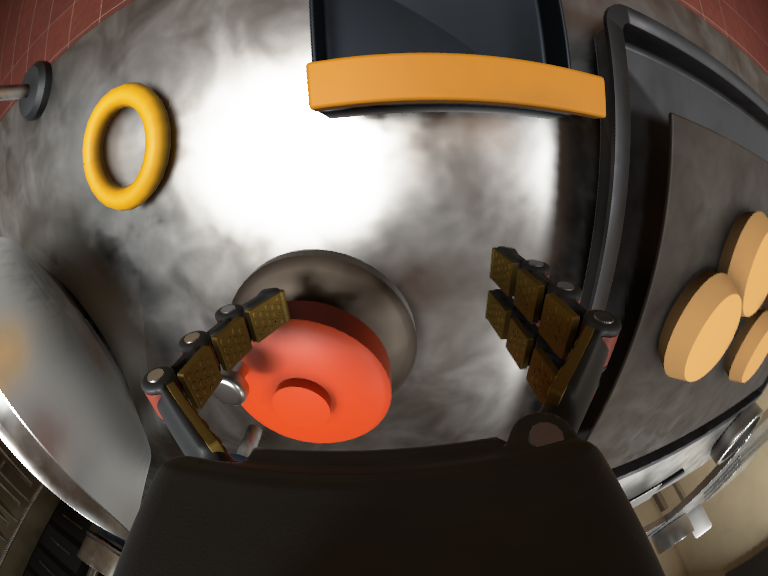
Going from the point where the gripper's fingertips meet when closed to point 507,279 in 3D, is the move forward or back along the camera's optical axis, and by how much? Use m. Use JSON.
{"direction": "back", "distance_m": 0.025}

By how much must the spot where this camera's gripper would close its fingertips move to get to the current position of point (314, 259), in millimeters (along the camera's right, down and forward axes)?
(-40, -20, 26)

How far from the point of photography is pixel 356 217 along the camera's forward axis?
0.20m

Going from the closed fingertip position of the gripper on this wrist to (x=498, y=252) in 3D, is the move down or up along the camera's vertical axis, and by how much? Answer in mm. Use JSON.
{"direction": "up", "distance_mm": 20}

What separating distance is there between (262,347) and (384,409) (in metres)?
0.09

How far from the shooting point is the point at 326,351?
6.47 inches

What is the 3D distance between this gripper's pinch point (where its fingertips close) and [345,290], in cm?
3.6

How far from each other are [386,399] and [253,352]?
8.6cm

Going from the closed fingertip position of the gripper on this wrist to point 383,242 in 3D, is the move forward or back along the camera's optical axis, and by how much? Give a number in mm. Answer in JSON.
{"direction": "forward", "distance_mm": 36}

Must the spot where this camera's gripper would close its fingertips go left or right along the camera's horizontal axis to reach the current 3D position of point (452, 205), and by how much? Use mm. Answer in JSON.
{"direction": "right", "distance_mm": 50}

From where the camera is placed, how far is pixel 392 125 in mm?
172

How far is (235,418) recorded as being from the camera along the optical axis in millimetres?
286

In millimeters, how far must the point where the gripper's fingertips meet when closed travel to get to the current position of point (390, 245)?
48

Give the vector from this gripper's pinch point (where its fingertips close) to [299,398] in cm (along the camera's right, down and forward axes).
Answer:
(-4.4, 6.3, -0.2)

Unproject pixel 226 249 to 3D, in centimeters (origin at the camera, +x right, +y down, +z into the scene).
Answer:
(-11.7, -2.9, 20.6)

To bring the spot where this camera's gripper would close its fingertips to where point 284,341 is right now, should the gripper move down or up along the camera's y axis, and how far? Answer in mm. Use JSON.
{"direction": "down", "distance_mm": 28}

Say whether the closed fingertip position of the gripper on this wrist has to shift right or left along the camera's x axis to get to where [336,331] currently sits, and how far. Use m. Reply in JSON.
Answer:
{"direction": "left", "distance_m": 0.021}

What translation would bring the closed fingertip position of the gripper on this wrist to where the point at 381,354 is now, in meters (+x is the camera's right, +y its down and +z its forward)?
(0.004, 0.039, 0.013)

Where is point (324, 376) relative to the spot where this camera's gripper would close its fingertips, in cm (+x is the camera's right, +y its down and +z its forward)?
(-2.9, 5.0, 0.2)

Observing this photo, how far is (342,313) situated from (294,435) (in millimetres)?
102
